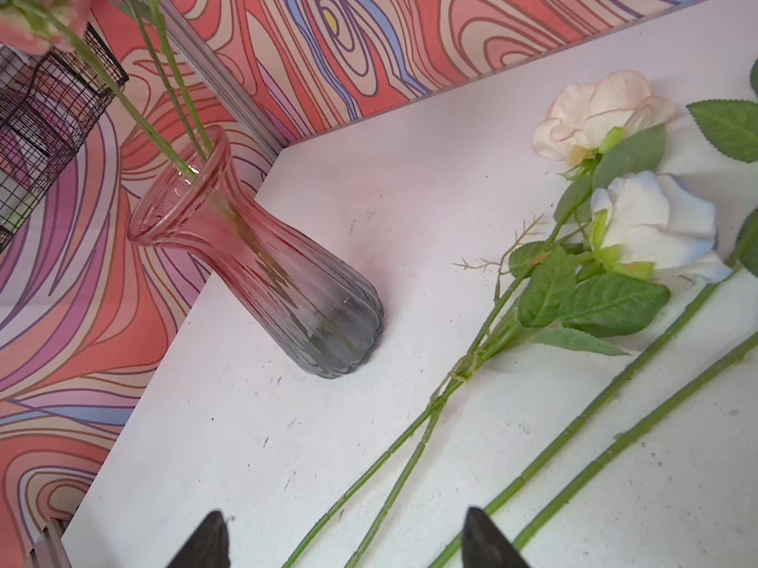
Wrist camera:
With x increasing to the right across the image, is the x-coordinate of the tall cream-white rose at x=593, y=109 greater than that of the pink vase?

yes

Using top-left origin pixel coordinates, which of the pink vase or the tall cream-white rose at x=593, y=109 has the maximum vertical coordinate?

the pink vase

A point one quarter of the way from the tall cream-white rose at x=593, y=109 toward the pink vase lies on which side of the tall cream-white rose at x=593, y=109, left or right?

left

